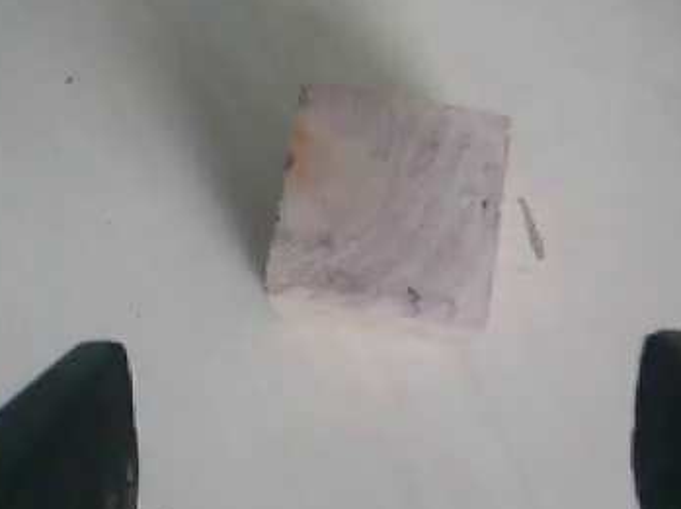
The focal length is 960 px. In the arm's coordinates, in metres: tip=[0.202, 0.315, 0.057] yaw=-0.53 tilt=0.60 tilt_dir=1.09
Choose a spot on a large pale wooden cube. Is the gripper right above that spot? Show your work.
Large pale wooden cube: at (391, 197)
Going straight down, the gripper lands at: (384, 397)
Gap right in the image ≈ 0.001 m
Gap up in the image ≈ 0.034 m
Image right, in the arm's axes = (cos(yaw), sin(yaw)) = (cos(-0.53), sin(-0.53)) = (0.863, -0.506)
Image up, in the arm's axes = (-sin(yaw), cos(yaw)) = (0.506, 0.863)
Move = gap right × image right + gap up × image up = 0.001 × (0.863, -0.506) + 0.034 × (0.506, 0.863) = (0.018, 0.029) m
Target = tip + move = (0.202, 0.315) + (0.018, 0.029) = (0.220, 0.344) m
Distance to move = √(0.018² + 0.029²) = 0.034 m
Lined up (within 0.02 m)? 0.034 ≥ 0.02, so no
